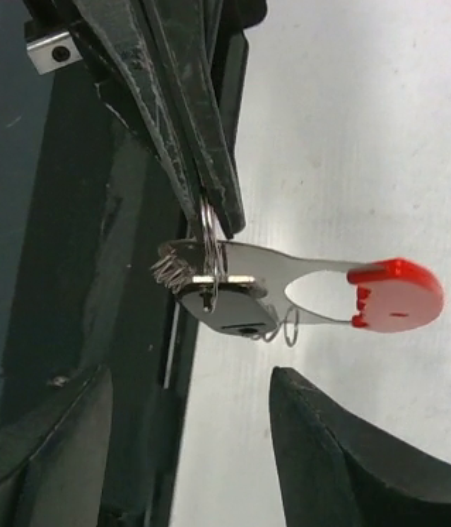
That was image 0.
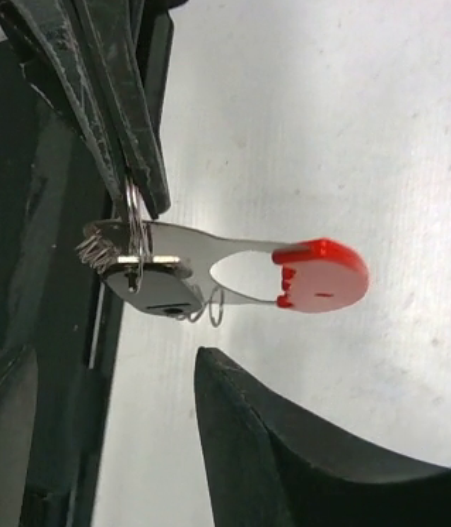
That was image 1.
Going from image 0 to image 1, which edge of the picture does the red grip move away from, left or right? right
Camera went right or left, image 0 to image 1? right
